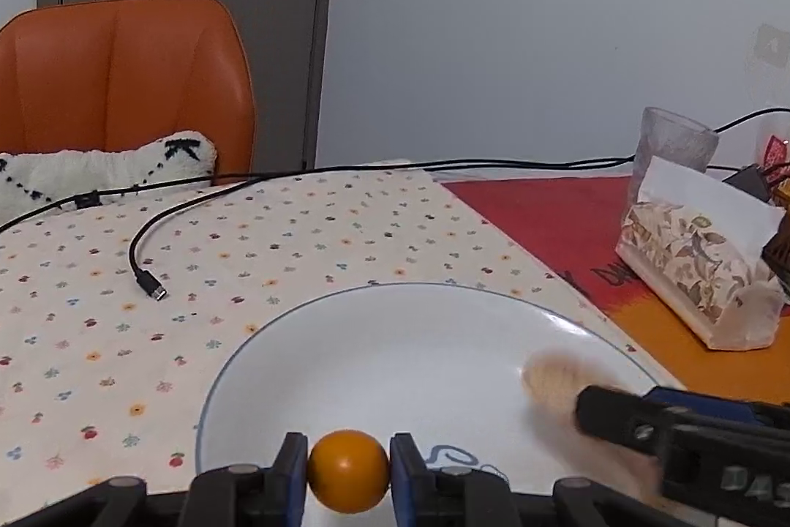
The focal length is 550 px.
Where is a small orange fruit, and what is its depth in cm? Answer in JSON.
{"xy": [347, 460], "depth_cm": 14.1}
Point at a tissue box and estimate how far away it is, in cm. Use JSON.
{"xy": [729, 298], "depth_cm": 30.8}
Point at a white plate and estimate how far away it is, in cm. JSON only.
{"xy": [429, 361], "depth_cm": 26.8}
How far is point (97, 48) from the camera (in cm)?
67.6
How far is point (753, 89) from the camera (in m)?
0.569
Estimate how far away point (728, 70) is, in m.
0.597
